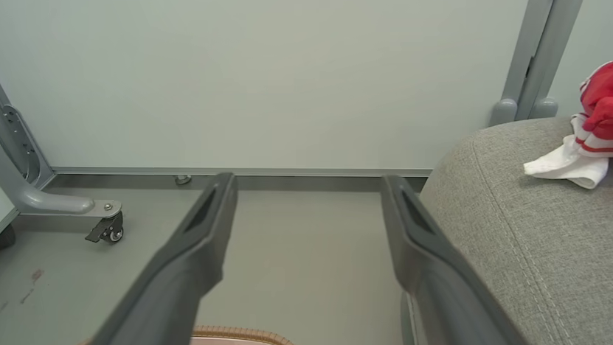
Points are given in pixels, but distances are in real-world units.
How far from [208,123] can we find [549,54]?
611 mm

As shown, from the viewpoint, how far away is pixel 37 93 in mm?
683

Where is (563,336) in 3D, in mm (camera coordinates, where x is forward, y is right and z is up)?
(219, 153, -98)

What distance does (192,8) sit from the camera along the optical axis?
57.0 centimetres

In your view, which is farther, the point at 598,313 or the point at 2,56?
the point at 2,56

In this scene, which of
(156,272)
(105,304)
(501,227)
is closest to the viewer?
(156,272)

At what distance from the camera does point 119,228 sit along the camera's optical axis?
714 mm

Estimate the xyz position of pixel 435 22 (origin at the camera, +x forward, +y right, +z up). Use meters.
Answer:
(0.565, 0.205, 0.238)

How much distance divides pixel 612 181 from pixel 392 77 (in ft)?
1.296

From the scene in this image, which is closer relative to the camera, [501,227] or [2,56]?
[501,227]

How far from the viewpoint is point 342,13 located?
1.850 ft

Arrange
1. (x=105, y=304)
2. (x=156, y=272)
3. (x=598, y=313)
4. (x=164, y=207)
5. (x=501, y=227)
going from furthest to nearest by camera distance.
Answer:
(x=164, y=207) > (x=105, y=304) > (x=501, y=227) > (x=598, y=313) > (x=156, y=272)

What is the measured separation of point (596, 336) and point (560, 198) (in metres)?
0.110

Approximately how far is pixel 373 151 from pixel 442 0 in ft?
0.967

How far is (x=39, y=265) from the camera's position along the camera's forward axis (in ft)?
2.250

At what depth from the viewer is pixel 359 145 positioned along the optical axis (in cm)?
71.5

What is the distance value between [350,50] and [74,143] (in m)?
0.612

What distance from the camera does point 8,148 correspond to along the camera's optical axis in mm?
707

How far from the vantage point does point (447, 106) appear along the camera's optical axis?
653 millimetres

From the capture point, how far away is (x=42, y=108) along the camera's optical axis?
70.4cm

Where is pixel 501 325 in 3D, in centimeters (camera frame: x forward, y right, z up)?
(6.4, 3.4, -2.7)

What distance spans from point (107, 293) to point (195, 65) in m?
0.434
